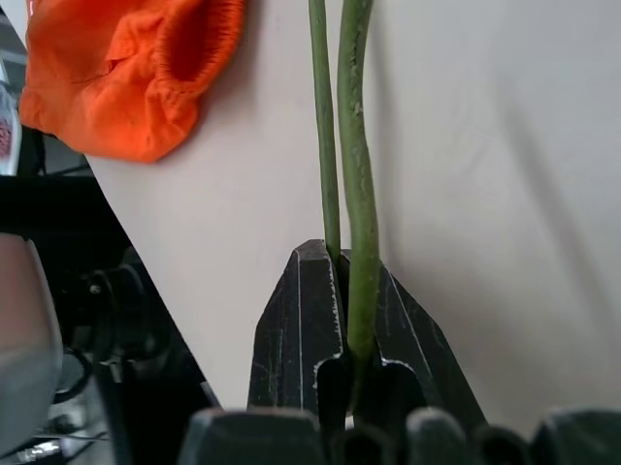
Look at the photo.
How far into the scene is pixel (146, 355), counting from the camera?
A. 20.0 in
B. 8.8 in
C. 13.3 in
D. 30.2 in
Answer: C. 13.3 in
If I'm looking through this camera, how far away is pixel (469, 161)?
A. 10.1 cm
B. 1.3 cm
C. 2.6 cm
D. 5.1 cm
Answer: A. 10.1 cm
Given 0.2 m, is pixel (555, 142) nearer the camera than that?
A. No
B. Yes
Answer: B. Yes
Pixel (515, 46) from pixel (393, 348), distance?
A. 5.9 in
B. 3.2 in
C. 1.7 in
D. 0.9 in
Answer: B. 3.2 in
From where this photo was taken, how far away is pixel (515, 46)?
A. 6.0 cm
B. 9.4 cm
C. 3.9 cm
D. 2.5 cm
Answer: B. 9.4 cm
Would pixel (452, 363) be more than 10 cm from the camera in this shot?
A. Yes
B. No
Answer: B. No
